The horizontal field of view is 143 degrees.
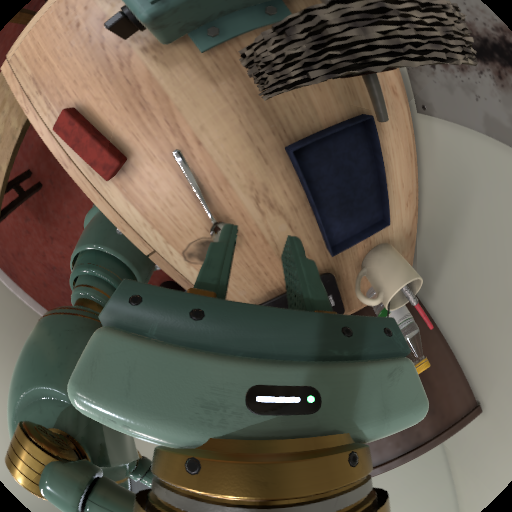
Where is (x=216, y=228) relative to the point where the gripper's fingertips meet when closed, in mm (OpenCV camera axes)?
(-51, -23, 93)

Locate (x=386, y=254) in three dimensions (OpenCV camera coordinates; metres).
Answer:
(0.217, -0.002, 0.294)

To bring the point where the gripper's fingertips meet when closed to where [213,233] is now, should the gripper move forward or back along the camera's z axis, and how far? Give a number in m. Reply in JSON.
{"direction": "forward", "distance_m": 0.094}

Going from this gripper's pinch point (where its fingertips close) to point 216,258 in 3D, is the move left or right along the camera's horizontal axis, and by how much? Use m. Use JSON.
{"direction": "left", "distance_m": 0.024}

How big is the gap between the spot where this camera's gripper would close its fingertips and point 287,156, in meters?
0.12

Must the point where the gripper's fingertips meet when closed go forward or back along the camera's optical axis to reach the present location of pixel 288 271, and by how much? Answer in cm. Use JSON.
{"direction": "back", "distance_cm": 2.3}

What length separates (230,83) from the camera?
146 mm

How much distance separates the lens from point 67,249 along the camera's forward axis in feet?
3.35

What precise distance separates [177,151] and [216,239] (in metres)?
0.12

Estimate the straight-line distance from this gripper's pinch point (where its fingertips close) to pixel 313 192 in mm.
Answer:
126

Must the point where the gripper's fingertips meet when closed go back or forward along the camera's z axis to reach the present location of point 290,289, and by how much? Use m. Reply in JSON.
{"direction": "back", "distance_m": 0.036}

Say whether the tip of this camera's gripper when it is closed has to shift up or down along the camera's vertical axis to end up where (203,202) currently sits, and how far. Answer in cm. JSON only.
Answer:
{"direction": "up", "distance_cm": 4.7}

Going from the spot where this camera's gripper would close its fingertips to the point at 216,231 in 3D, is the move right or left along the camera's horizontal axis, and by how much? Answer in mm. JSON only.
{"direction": "left", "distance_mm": 52}

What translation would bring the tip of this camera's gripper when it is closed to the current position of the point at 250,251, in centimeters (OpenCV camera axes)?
(-1.1, 0.5, 13.0)

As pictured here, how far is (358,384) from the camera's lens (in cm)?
4.5

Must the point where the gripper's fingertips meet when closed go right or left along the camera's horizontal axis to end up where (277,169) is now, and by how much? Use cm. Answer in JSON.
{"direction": "right", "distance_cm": 2.1}

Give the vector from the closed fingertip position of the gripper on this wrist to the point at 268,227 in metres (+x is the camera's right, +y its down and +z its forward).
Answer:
(0.013, -0.026, 0.109)

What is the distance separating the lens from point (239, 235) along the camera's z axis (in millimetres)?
262
